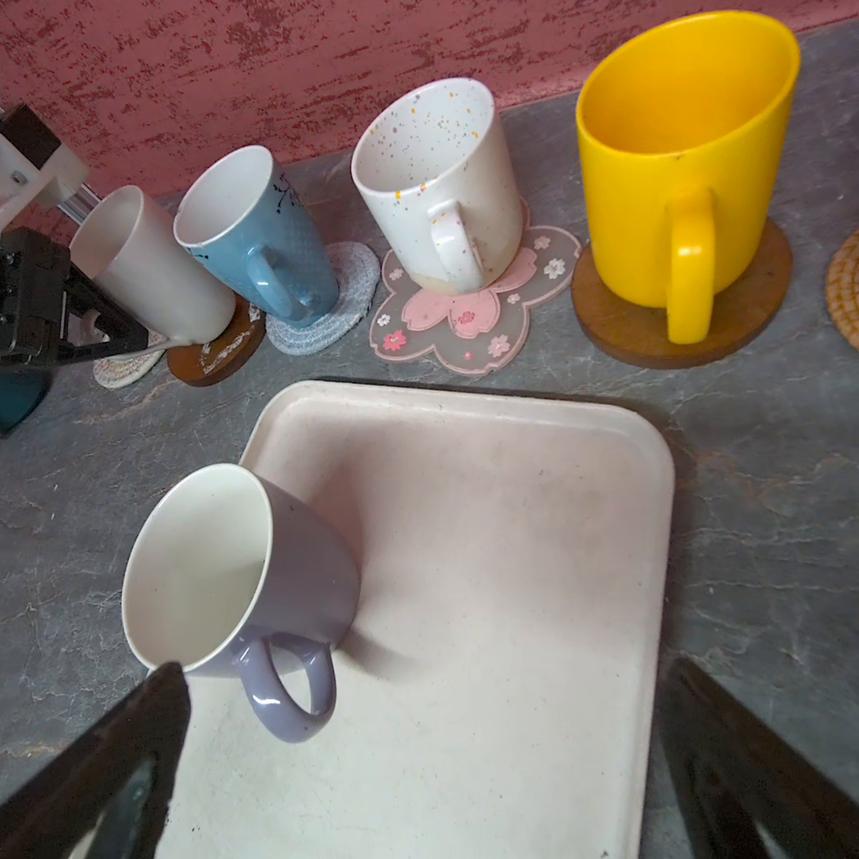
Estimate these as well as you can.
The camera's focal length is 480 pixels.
1. The gripper tips — how far from the plain white cup seen at 154,260? Measure in mm. A rough figure will do.
342 mm
2. Which way is the brown disc coaster seen at 222,349, left or right of the gripper jaws?
Left
3. In the direction the gripper is pointing, how far off is the brown disc coaster seen at 222,349? Measure in mm. A rough figure will do.
332 mm
